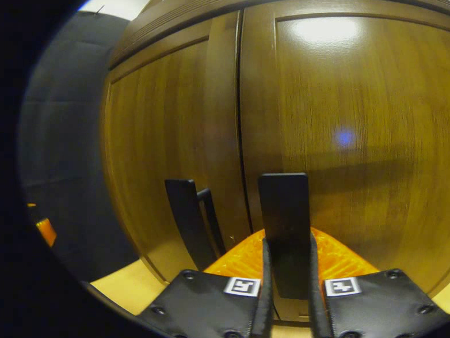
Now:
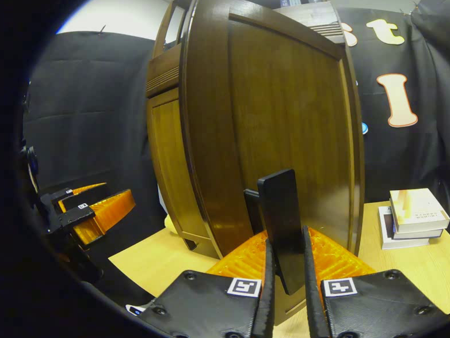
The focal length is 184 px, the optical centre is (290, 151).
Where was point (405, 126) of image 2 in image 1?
hidden
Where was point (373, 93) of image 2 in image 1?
hidden
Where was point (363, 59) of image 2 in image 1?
hidden
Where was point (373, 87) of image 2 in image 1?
hidden
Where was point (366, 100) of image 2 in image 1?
hidden
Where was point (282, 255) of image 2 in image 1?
on the gripper
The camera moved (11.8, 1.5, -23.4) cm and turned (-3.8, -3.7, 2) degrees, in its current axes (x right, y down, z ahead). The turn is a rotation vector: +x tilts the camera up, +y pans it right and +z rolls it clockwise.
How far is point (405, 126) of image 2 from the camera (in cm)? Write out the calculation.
Same point in image 1: hidden, so can't triangulate
Depth ≈ 83.1 cm
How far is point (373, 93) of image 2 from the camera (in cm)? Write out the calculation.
Same point in image 1: hidden, so can't triangulate
Depth ≈ 85.7 cm
